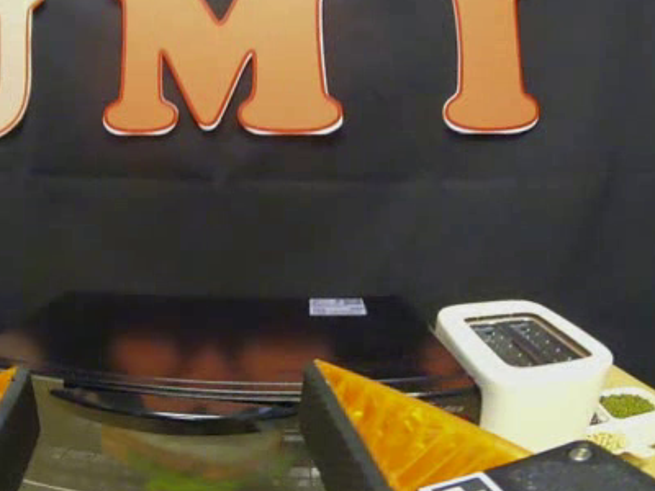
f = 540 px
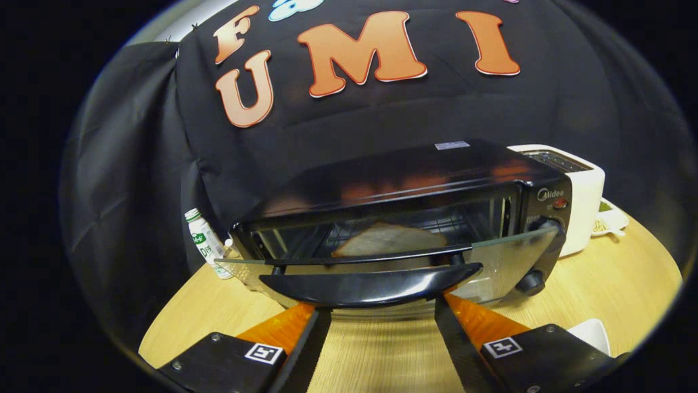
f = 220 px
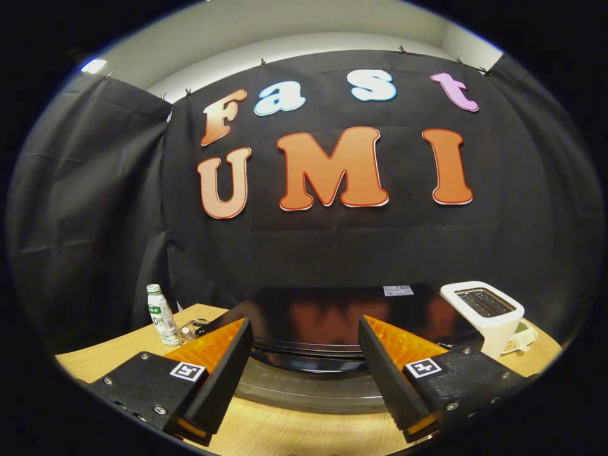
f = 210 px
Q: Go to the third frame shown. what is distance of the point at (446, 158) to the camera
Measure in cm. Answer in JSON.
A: {"value_cm": 50.6}
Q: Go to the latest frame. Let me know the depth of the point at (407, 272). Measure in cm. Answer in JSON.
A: {"value_cm": 55.1}
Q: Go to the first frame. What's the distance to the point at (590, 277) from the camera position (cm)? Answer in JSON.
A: {"value_cm": 75.7}
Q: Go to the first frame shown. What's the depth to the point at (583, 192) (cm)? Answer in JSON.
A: {"value_cm": 73.5}
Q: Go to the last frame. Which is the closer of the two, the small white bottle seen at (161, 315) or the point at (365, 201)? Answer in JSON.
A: {"value": "small white bottle seen at (161, 315)"}
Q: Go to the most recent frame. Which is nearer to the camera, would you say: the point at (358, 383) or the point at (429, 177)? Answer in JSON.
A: {"value": "point at (358, 383)"}
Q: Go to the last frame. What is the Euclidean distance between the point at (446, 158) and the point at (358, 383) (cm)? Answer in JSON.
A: {"value_cm": 70.1}
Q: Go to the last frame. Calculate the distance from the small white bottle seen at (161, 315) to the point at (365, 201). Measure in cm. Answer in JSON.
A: {"value_cm": 63.6}
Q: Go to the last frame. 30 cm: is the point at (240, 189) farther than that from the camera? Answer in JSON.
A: {"value": true}
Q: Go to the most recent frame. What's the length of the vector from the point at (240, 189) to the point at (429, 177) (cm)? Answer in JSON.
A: {"value_cm": 63.2}
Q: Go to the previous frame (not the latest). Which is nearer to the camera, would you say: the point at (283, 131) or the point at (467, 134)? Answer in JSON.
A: {"value": "point at (467, 134)"}
